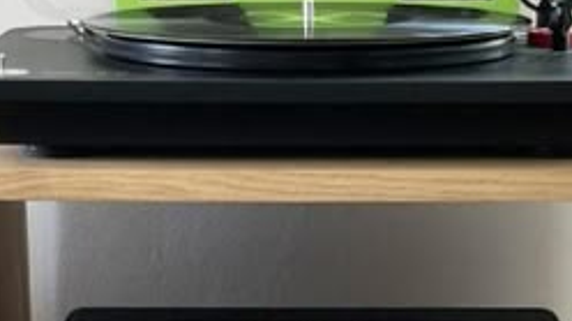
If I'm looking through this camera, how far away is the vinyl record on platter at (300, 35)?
2.12 m
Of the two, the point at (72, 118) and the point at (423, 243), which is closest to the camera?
The point at (72, 118)
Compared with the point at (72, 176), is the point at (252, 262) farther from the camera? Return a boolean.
True
